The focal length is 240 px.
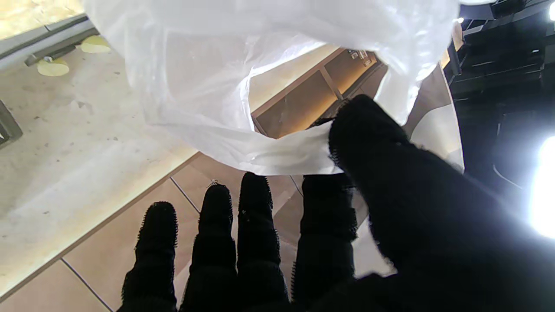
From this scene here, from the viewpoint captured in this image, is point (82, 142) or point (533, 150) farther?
point (533, 150)

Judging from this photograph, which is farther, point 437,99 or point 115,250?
point 437,99

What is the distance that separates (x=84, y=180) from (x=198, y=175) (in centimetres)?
20.2

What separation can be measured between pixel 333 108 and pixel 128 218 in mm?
633

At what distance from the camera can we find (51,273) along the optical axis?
1.325 ft

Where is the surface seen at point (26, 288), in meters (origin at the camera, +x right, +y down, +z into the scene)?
(-0.405, 0.225, 0.388)

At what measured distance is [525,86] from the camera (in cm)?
259.6

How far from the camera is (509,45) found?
2959mm

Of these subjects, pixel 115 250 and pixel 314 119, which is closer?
pixel 115 250

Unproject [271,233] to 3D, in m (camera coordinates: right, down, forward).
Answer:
(0.002, 0.035, 0.107)

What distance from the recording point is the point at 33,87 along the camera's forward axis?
414 millimetres

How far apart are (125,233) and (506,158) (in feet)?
11.159

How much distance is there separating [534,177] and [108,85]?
3.402 m

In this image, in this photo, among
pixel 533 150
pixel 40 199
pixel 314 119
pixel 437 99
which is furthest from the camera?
pixel 533 150

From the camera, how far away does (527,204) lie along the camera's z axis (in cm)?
223.8

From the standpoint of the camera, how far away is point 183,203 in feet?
1.620

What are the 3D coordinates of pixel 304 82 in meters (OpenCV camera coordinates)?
(0.113, -0.219, 0.716)

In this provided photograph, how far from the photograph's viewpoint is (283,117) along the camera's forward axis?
63.9 cm

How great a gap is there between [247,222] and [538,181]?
330.7 cm

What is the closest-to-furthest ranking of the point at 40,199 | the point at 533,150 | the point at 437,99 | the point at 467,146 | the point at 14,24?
the point at 14,24 < the point at 40,199 < the point at 437,99 < the point at 533,150 < the point at 467,146

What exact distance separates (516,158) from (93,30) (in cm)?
346.0

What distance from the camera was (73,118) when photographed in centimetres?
43.1

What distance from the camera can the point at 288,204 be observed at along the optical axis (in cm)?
60.5
